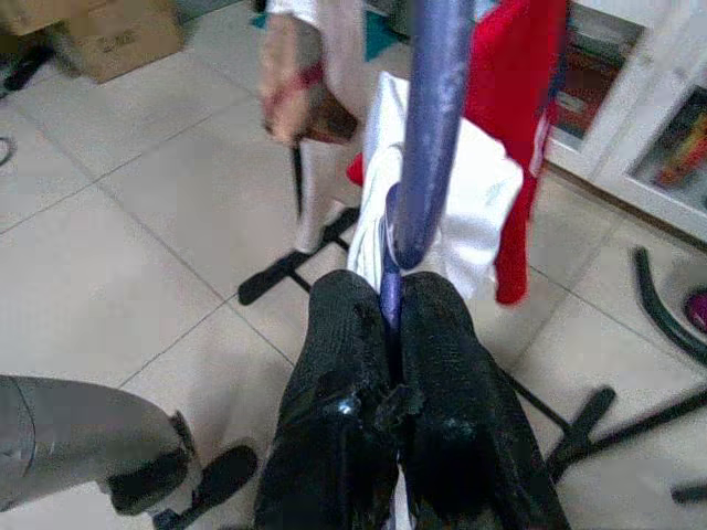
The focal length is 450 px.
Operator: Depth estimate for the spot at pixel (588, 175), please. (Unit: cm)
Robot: 116.0 cm
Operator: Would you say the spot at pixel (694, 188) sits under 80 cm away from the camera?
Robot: No
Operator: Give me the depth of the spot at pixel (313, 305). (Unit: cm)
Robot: 8.2 cm
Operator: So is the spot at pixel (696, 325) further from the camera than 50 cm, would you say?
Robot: Yes
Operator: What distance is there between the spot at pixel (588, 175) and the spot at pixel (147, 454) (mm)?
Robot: 1164 mm
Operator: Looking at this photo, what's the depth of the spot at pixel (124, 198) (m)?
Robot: 1.148 m
